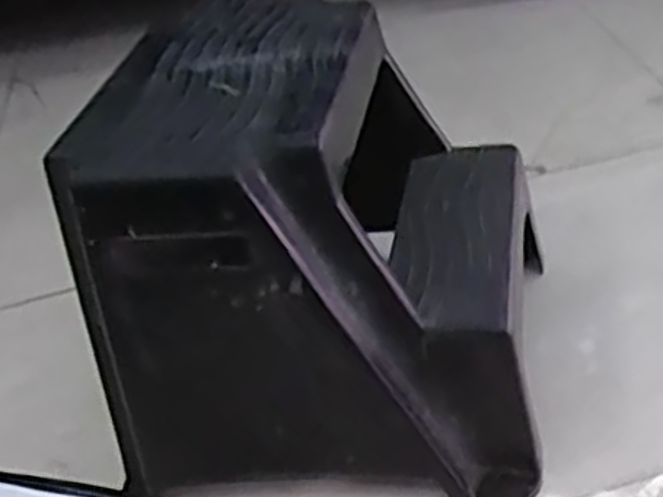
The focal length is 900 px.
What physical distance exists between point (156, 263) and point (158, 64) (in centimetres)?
23.5

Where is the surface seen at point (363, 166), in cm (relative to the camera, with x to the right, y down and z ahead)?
(3.9, -9.7, 107.3)

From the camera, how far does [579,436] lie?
947 mm

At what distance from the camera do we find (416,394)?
87.1cm

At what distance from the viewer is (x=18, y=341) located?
135.7 centimetres

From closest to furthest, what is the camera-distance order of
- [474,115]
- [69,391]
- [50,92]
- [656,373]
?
[656,373], [69,391], [474,115], [50,92]

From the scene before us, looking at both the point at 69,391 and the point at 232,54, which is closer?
the point at 232,54

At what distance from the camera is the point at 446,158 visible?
1089mm

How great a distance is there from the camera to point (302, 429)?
2.961ft

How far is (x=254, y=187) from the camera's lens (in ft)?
2.461

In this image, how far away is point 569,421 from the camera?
968mm

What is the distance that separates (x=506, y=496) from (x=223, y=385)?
313mm

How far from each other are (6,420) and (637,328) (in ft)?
2.595

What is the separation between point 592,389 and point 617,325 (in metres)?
0.115

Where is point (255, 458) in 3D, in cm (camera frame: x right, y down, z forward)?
(-7.6, 21.5, 93.0)

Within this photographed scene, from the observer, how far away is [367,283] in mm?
832

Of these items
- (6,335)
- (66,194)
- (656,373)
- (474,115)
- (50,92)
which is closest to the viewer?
(66,194)

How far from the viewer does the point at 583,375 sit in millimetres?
1022

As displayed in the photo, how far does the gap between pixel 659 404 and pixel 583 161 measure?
1.740 ft

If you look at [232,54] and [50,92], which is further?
[50,92]

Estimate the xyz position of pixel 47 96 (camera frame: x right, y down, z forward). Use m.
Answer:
(-0.622, -0.334, 2.107)

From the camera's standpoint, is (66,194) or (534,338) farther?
(534,338)

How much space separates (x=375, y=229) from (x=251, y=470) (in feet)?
1.165
